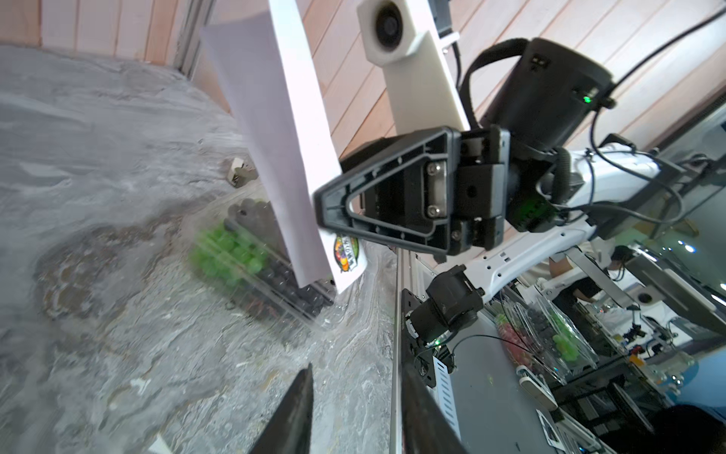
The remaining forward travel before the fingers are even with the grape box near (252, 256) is 19.1 centimeters.
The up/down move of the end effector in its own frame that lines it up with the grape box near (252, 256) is 7.0 centimeters down.
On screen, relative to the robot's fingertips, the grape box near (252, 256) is higher.
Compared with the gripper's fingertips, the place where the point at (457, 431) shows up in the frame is lower.
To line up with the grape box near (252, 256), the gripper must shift left.
